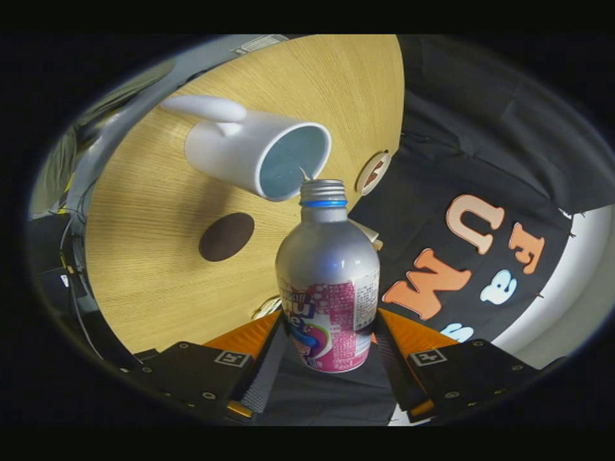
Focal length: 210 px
What distance is there between the surface at (369, 315) and the white cup at (259, 151)? I get 0.145 metres.
Which has the larger depth value, the silver bottle at (327, 282) or the round wooden table at (159, 282)? The round wooden table sits farther back.
When you look at this photo, can you tell me which of the two, the surface at (300, 143) or the white cup at (259, 151), is positioned farther away from the camera that took it? The surface at (300, 143) sits farther back.
What distance separates the surface at (369, 315) from the camera? The depth is 0.120 metres.
depth from camera for the surface at (458, 198) About 0.714 metres from the camera.
Can you tell how far the surface at (412, 169) is from the camera? 0.776 metres from the camera.
Any idea how far the round wooden table at (159, 282) is from the silver bottle at (327, 282)? 0.227 metres
